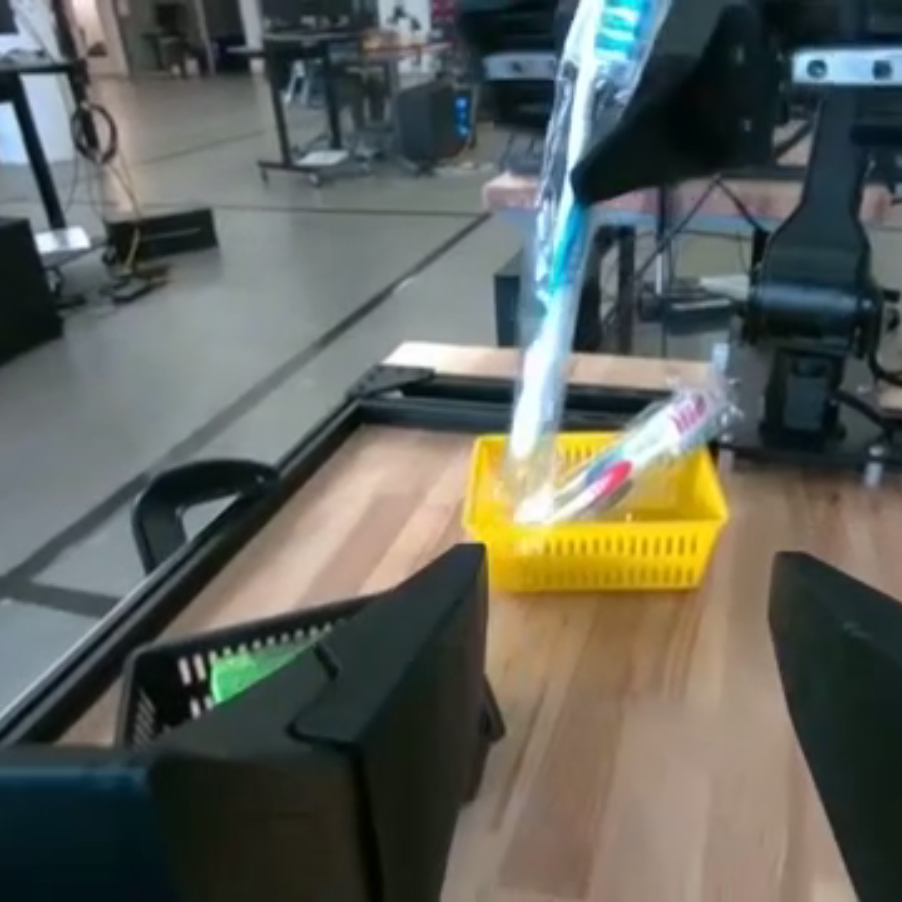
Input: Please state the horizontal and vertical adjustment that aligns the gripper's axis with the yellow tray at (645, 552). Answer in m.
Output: Right: 0.039 m, down: 0.157 m.
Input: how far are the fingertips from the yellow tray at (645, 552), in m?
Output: Around 0.366 m.
